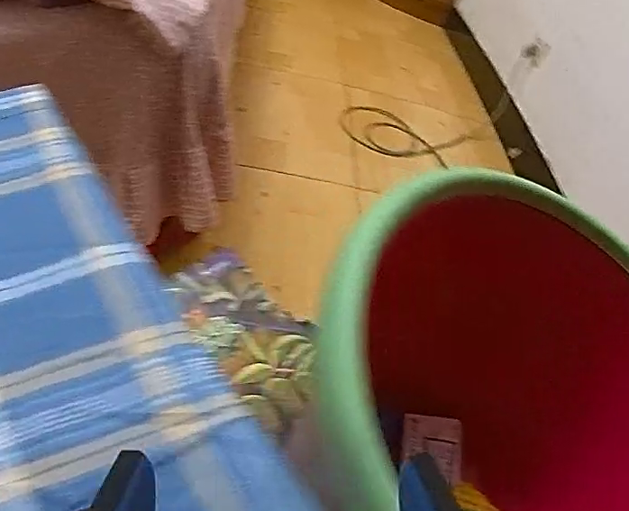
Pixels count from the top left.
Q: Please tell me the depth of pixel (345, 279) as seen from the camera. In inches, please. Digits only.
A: 9
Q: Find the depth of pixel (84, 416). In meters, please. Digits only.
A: 0.18
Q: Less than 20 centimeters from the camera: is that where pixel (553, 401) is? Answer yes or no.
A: no
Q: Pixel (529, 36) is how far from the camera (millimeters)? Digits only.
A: 1505
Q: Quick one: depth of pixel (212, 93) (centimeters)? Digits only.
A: 72
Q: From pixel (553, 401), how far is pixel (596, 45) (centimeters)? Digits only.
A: 115
